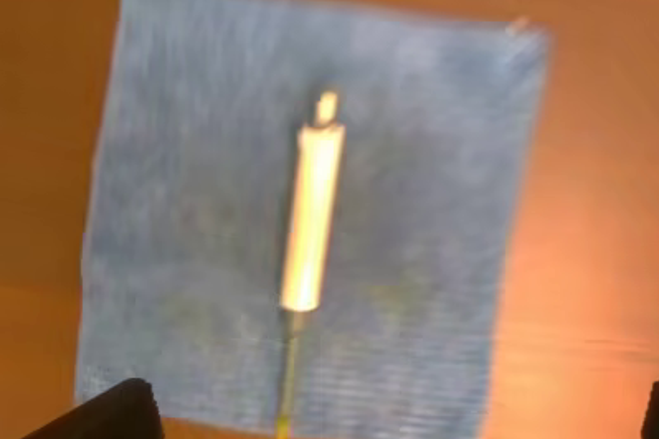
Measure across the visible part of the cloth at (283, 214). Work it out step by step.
Real size ~ 29.3 cm
Opposite edges: (93, 187), (505, 246)
Size in the image = sqrt((505 - 93)**2 + (246 - 187)**2) = 416 px
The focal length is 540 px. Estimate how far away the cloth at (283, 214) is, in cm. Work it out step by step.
Distance = focal length * real size / size in the image = 540 * 29.3 / 416 = 38.0 cm
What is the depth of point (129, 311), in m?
0.376
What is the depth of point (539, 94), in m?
0.385
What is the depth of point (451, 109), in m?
0.378
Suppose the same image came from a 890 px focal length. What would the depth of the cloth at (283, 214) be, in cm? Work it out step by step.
Distance = focal length * real size / size in the image = 890 * 29.3 / 416 = 62.7 cm
